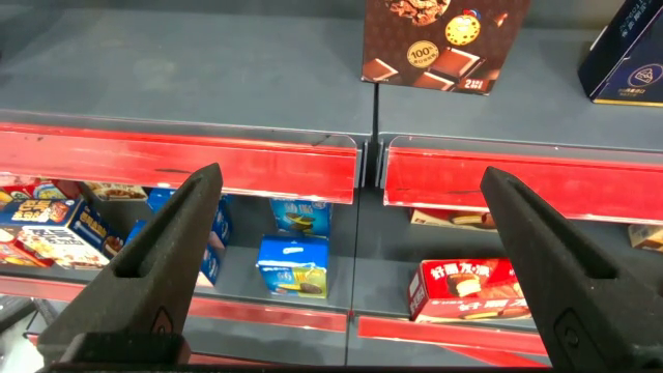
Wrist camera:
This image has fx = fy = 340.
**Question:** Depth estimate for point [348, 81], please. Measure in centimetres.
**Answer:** about 25.3 cm

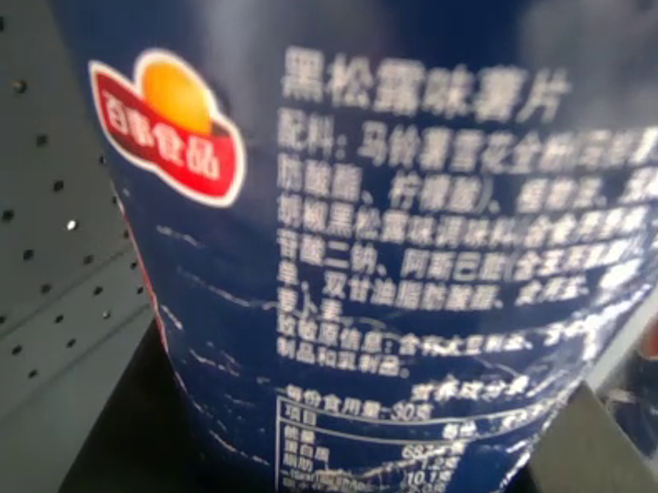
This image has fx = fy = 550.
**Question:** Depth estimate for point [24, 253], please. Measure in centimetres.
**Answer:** about 23.5 cm

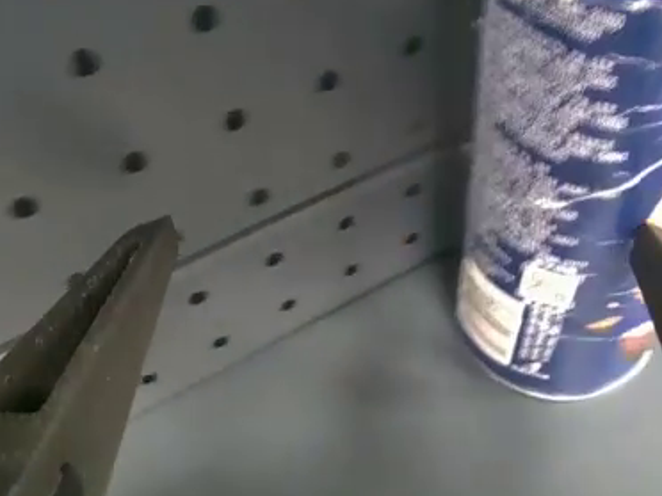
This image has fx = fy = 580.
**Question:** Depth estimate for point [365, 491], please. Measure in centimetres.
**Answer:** about 17.1 cm

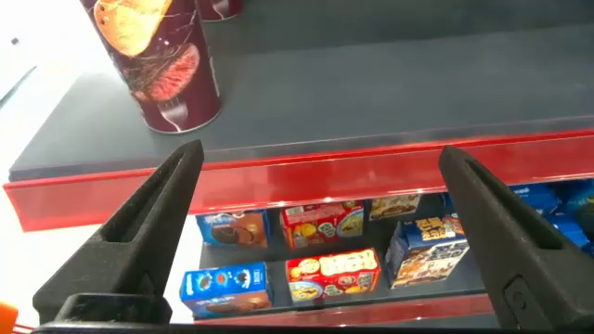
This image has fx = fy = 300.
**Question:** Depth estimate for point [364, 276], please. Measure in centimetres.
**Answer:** about 49.0 cm

